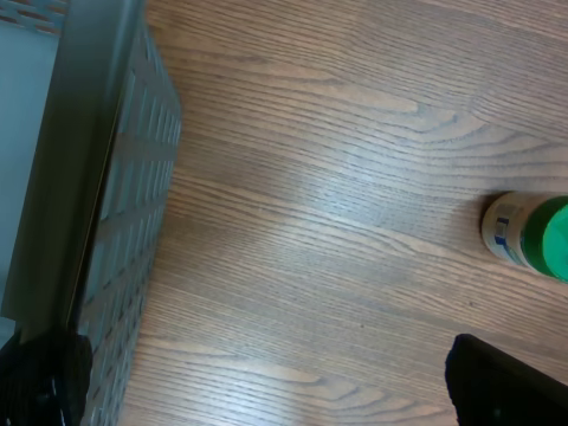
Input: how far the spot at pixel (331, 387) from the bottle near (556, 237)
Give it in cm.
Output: Approximately 24.5 centimetres.
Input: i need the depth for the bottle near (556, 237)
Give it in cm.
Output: Approximately 29.6 centimetres.
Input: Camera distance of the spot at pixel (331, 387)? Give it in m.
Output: Approximately 0.396 metres.
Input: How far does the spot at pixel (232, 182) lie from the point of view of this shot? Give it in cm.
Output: Approximately 36.5 centimetres.
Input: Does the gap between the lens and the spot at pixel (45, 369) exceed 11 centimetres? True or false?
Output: False.
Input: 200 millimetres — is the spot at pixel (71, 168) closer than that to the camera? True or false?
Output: True.
